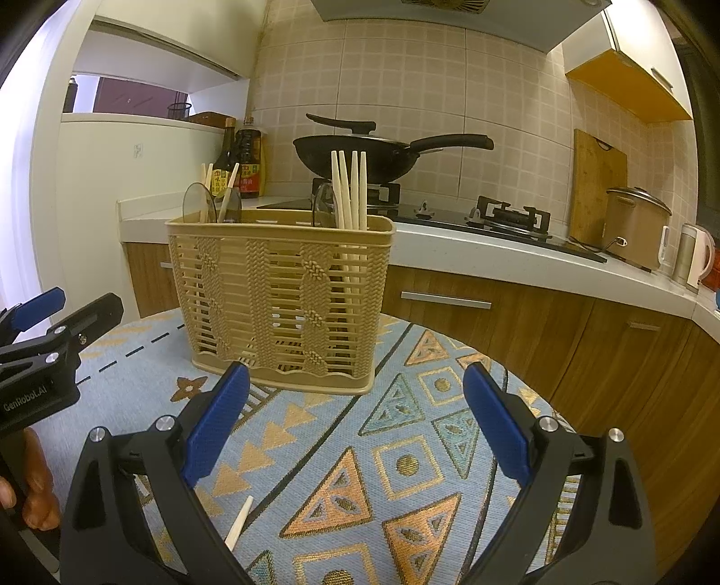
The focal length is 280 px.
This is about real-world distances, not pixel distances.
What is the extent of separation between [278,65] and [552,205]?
3.913 ft

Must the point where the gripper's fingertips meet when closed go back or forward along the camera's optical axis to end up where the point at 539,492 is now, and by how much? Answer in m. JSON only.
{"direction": "back", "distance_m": 0.089}

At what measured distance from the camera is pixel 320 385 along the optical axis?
237 millimetres

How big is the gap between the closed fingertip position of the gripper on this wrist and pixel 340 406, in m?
0.114

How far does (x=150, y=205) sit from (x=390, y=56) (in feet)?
3.032

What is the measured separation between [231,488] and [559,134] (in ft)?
4.143

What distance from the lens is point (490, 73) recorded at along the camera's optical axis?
2.239 ft

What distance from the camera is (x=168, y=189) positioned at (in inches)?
23.11

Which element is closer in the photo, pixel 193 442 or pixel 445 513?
pixel 193 442

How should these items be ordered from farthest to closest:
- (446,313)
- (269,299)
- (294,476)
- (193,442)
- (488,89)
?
(488,89) > (446,313) > (269,299) > (294,476) > (193,442)

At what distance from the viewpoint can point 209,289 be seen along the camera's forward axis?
0.203 metres

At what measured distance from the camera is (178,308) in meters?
0.335

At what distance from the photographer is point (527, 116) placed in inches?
28.31

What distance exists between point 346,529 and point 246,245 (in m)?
0.201

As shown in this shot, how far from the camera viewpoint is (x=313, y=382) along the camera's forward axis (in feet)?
0.773

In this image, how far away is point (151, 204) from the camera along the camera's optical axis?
0.531 meters

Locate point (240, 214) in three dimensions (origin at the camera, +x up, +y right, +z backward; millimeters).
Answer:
(74, -112, -238)

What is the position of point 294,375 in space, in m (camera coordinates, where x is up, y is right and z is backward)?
(-0.073, -0.056, -0.233)

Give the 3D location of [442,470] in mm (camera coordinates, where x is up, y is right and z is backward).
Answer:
(-131, 62, -166)

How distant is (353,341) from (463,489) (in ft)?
0.479

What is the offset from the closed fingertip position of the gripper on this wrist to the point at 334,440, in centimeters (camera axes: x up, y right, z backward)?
(-7.7, -2.0, -6.1)

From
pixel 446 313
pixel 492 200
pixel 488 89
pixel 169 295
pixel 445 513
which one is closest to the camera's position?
pixel 445 513

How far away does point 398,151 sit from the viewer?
0.528 meters

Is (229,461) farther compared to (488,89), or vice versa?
(488,89)

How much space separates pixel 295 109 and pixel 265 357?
3.207ft

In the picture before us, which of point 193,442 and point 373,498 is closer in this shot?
point 193,442

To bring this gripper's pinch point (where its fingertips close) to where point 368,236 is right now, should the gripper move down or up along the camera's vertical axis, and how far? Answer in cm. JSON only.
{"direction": "up", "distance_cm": 7.4}
